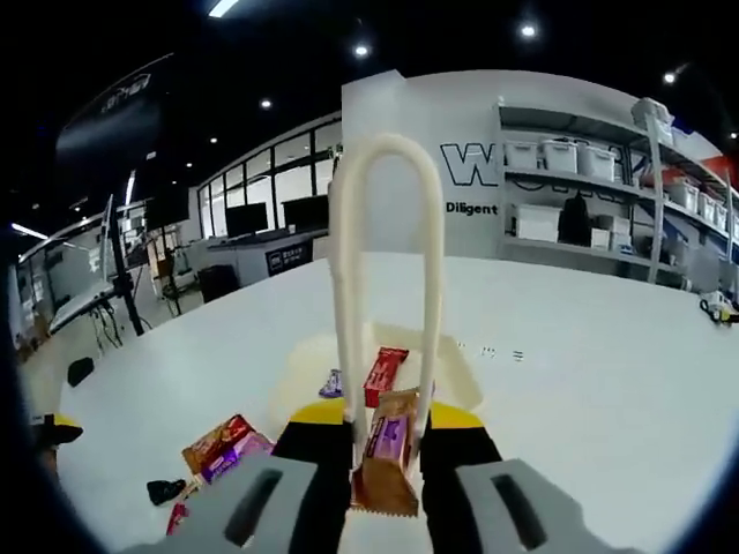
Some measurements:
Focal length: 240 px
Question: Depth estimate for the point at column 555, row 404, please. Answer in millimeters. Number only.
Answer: 190

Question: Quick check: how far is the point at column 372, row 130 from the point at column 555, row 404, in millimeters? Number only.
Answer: 2688

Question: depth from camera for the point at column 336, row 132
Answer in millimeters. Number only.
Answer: 2905

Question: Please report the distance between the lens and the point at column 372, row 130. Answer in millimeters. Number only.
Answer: 2158

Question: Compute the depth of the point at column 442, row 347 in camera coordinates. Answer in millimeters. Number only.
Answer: 281

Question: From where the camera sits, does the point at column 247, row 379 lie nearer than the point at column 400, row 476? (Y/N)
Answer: N

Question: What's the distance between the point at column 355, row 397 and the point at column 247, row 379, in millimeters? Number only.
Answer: 264

